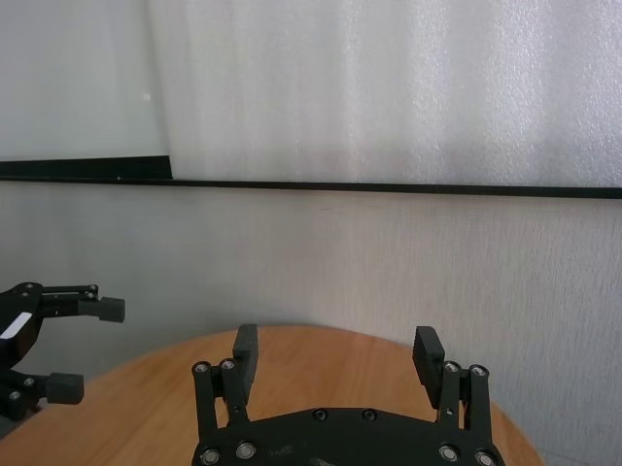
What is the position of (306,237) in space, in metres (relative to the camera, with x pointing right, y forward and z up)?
(-0.007, 0.626, -0.004)

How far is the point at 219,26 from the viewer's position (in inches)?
22.71

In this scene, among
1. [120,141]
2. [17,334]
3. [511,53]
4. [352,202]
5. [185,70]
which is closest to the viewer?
[17,334]

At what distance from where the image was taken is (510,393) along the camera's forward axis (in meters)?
0.518

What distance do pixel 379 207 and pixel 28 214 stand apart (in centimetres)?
111.3

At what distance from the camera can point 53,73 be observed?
34.42 inches

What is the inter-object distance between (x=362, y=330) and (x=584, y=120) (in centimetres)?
40.8

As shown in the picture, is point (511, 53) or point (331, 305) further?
point (331, 305)

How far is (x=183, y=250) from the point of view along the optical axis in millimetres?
800

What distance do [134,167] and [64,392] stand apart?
63.3 centimetres

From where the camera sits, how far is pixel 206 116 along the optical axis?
2.096ft

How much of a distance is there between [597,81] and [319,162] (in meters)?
0.326

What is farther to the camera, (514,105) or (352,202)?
(352,202)

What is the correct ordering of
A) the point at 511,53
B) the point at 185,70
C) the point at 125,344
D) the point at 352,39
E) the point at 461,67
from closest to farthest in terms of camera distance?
the point at 511,53 → the point at 461,67 → the point at 352,39 → the point at 185,70 → the point at 125,344

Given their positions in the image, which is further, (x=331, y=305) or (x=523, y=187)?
(x=331, y=305)

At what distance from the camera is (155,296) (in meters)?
0.898

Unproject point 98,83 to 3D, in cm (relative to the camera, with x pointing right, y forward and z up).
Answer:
(-44.7, 80.1, 31.9)

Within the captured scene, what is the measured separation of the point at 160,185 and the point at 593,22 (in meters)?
0.700

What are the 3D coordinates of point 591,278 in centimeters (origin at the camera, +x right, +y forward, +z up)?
(32.0, 43.3, -4.9)

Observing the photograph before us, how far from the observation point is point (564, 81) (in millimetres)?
382

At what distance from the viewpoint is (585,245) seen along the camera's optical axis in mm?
427

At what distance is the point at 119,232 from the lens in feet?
2.971

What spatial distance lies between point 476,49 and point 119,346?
1089mm
